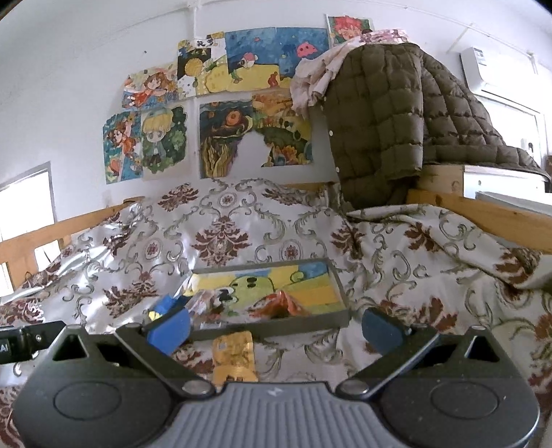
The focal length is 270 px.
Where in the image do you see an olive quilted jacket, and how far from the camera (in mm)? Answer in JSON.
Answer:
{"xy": [382, 127], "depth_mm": 721}

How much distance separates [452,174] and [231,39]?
1.187 m

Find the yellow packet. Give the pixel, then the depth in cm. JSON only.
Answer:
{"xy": [235, 355], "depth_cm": 35.0}

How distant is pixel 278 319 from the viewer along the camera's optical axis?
0.404 meters

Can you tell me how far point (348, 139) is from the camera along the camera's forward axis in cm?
86.7

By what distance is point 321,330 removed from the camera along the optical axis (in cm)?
40.4

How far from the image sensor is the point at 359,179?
871 mm

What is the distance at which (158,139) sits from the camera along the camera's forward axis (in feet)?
3.951

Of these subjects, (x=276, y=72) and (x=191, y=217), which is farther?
(x=276, y=72)

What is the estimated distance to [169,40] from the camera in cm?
110.4

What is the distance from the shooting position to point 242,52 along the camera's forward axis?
1.128 m

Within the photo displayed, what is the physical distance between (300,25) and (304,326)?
4.536ft

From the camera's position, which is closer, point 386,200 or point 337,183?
point 386,200

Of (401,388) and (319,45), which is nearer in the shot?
(401,388)

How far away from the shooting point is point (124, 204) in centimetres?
109.1

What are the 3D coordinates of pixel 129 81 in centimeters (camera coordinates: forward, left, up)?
(113.5, 77.4, 77.9)

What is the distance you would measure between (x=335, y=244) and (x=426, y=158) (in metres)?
0.364

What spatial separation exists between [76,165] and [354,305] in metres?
1.587

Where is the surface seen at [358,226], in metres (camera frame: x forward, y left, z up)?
(0.807, -0.256, -0.005)
